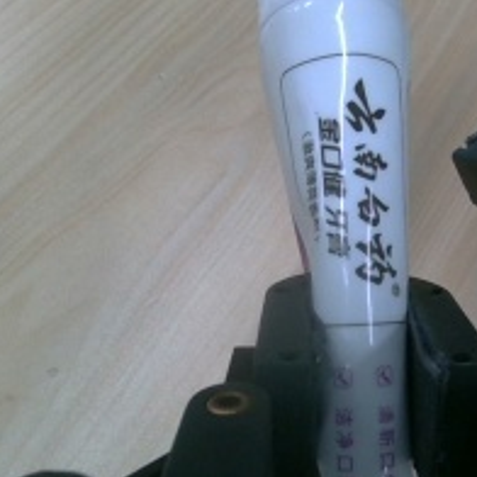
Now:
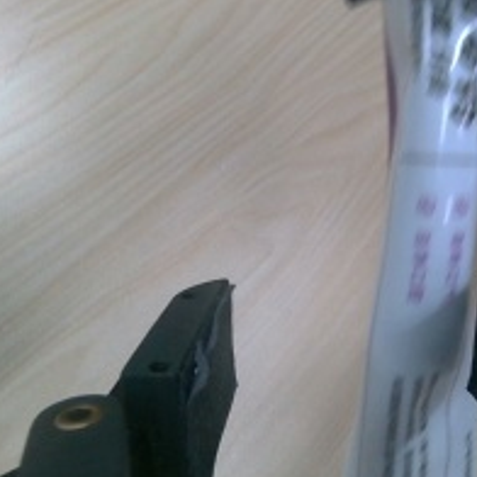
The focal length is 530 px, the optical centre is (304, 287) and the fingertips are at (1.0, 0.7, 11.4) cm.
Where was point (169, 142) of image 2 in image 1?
[99, 48]
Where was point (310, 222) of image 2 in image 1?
[267, 135]
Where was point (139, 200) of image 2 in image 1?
[70, 121]
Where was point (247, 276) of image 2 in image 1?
[200, 201]
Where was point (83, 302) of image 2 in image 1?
[17, 244]
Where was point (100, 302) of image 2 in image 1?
[37, 243]
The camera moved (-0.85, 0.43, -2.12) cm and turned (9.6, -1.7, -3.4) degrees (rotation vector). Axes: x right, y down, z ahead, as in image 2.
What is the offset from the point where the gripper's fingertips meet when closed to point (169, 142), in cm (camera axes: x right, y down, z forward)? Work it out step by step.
Same point in image 1: (99, 48)
Lens distortion: small
Corrected for the turn = (99, 48) rotated by (-9.6, 1.7, 3.4) degrees = (139, 140)
Disparity in x = 139 - 169 = -30 px
Pixels from centre = 139 - 304 = -165 px
Depth = (focal length * move right - pixels from centre * move ahead) / disparity = (530 * (-0.85) - (-165) * (-2.12)) / (-30) = (-450.5 - 349.8) / (-30) = -800.3 / (-30) = 26.7 cm
Right of the camera = (x - centre x) * depth / focal length = (169 - 304) * 26.7 / 530 = -6.8 cm
Down from the camera = (y - centre y) * depth / focal length = (142 - 287) * 26.7 / 530 = -7.3 cm
From the fingertips = (right, down, depth) - fingertips = (-6.8, -7.3, 26.7) - (1.0, 0.7, 11.4) = (-7.8, -8.0, 15.3) cm
Is that point where the fingertips would close? no
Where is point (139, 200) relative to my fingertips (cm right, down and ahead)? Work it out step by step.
Same point in image 1: (70, 121)
Lens distortion: small
Corrected for the turn = (70, 121) rotated by (-9.6, 1.7, 3.4) degrees = (104, 204)
Disparity in x = 104 - 139 = -35 px
Pixels from centre = 104 - 304 = -200 px
Depth = (focal length * move right - pixels from centre * move ahead) / disparity = (530 * (-0.85) - (-200) * (-2.12)) / (-35) = (-450.5 - 424) / (-35) = -874.5 / (-35) = 25.0 cm
Right of the camera = (x - centre x) * depth / focal length = (139 - 304) * 25.0 / 530 = -7.8 cm
Down from the camera = (y - centre y) * depth / focal length = (200 - 287) * 25.0 / 530 = -4.1 cm
From the fingertips = (right, down, depth) - fingertips = (-7.8, -4.1, 25.0) - (1.0, 0.7, 11.4) = (-8.8, -4.8, 13.6) cm
Is that point where the fingertips would close? no
